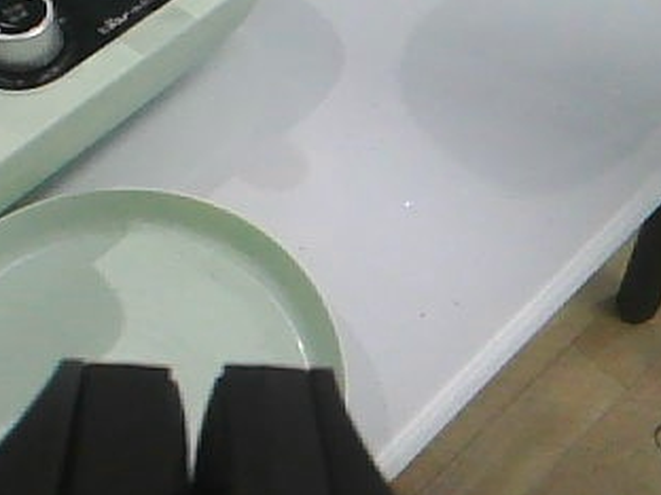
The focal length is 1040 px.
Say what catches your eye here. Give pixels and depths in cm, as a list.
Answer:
- green plate (28, 326): 41.9 cm

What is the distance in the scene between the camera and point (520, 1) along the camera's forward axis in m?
0.540

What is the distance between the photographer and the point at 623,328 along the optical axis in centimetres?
135.4

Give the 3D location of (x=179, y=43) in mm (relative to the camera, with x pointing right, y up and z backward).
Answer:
(-65, 89, -444)

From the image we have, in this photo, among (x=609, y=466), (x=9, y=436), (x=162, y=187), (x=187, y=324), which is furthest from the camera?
(x=609, y=466)

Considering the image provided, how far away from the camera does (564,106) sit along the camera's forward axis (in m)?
0.506

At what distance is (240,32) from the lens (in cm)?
52.1

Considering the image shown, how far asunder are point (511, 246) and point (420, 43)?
0.122m

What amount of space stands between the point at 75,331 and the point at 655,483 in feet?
3.211

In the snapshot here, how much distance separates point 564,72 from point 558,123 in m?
0.032

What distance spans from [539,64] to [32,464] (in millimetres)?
462

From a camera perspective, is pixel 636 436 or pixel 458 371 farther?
pixel 636 436

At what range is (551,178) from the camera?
1.588ft

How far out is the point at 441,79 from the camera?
1.679 ft

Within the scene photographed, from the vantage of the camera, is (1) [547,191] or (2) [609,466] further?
(2) [609,466]

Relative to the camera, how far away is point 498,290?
1.483 feet

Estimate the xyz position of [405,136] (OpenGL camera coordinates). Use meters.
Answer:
(0.035, 0.052, -0.493)

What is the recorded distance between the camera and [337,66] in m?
0.512
